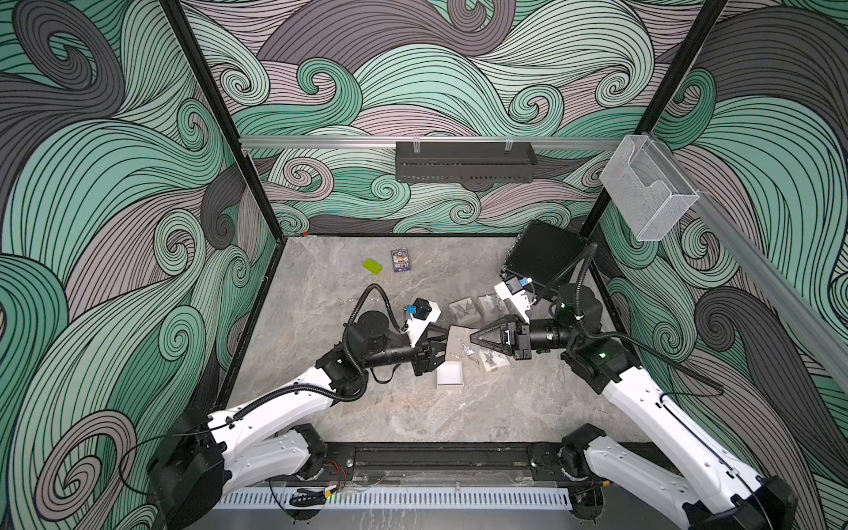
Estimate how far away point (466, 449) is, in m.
0.778
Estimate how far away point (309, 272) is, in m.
1.123
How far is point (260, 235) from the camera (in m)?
1.158
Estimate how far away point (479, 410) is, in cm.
83.2
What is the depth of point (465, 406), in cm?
83.4
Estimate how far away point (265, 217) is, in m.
1.176
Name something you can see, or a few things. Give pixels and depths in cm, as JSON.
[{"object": "green rectangular block", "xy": [370, 264], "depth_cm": 112.0}, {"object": "white slotted cable duct", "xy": [544, 497], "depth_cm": 71.3}]
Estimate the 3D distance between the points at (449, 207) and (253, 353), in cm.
80.2
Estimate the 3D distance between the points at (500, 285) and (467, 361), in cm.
39.5
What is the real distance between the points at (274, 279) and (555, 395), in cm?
94.2
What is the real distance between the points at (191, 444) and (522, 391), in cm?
73.2
